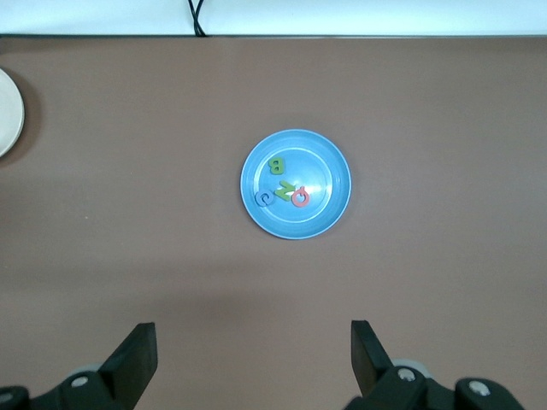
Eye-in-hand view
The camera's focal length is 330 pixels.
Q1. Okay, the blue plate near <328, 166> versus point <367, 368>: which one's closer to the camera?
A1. point <367, 368>

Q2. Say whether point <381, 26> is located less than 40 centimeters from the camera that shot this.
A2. no

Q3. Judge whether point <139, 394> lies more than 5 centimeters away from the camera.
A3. yes

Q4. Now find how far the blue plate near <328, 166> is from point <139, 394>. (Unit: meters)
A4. 0.523 meters

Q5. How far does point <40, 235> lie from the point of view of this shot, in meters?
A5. 0.610 meters

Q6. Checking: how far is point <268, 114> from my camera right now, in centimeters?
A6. 62.4 centimeters

